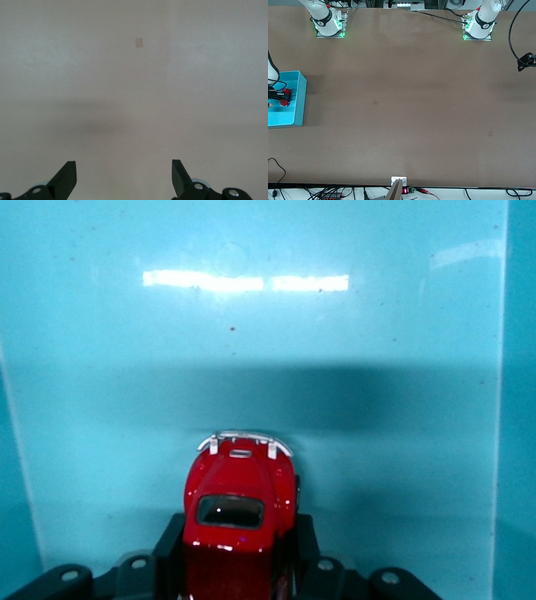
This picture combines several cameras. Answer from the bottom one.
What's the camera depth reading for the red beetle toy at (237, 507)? roughly 13 cm
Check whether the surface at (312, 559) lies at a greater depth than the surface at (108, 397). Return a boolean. false
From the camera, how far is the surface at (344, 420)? roughly 16 cm
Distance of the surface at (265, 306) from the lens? roughly 15 cm
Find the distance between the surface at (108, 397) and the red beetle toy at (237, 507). roughly 8 cm
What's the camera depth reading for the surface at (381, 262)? roughly 15 cm
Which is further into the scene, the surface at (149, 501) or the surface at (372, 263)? the surface at (149, 501)
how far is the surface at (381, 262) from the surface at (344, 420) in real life roughly 7 cm
